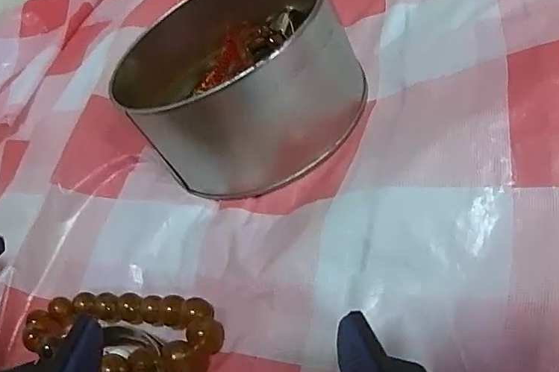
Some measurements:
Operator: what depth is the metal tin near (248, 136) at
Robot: 6.2 in
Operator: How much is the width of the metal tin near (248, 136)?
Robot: 3.3 in
